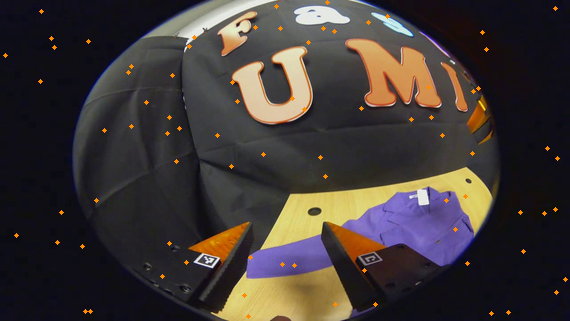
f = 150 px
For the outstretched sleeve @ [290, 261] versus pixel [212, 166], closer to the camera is the outstretched sleeve @ [290, 261].
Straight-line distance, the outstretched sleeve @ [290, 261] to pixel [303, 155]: 45.7 cm.
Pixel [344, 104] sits 43.5 cm from the camera.
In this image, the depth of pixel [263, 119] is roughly 54.9 cm.
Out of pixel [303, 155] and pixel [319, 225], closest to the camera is pixel [319, 225].
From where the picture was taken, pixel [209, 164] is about 71.5 cm away.
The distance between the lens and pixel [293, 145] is 57.9 cm.
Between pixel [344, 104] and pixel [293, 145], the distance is 27.3 cm.
